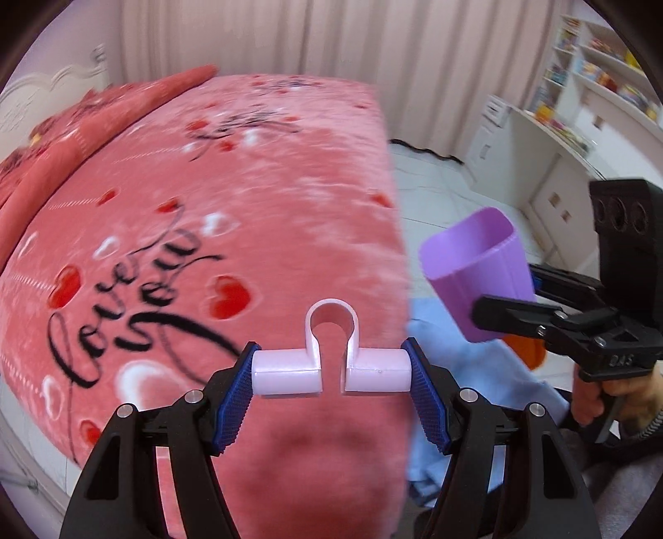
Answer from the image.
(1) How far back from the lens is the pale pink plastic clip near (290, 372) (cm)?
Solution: 9
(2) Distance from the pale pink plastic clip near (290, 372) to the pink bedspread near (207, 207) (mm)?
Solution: 340
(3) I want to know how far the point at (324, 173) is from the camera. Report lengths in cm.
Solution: 43
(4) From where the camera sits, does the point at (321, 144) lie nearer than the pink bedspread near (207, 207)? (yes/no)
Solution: No.
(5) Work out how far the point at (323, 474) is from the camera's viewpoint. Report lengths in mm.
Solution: 175
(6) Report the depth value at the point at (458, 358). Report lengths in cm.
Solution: 25
